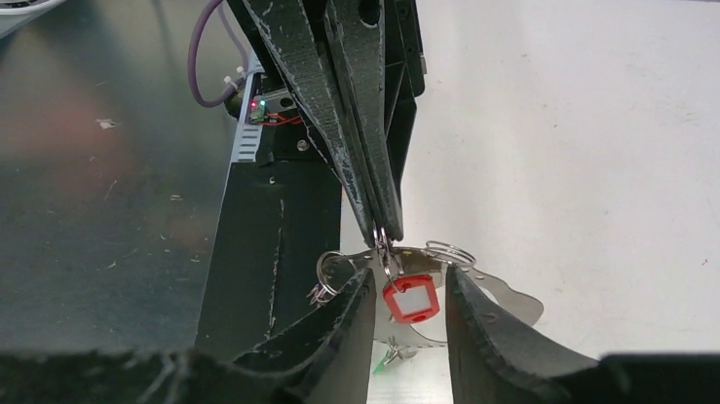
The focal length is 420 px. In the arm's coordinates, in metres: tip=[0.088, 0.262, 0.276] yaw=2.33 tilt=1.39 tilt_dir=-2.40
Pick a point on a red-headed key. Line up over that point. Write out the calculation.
Red-headed key: pixel (411, 301)
Spot straight below the gripper: (404, 304)
Gap right in the image ≈ 0.003 m
Gap up in the image ≈ 0.001 m
Image right, in the arm's axes = (cos(yaw), sin(yaw)) = (cos(2.33), sin(2.33)) = (-0.688, 0.725)
Image up, in the arm's axes = (-sin(yaw), cos(yaw)) = (-0.725, -0.688)
Move = gap right * image right + gap up * image up = 0.003 * (-0.688, 0.725) + 0.001 * (-0.725, -0.688) = (-0.003, 0.001) m
Target = tip + move = (0.088, 0.262) + (-0.003, 0.001) = (0.085, 0.263) m
Length of the move = sqrt((-0.003)^2 + 0.001^2) = 0.003 m
Lined up to begin with (within 0.02 m)? 0.003 < 0.02, so yes
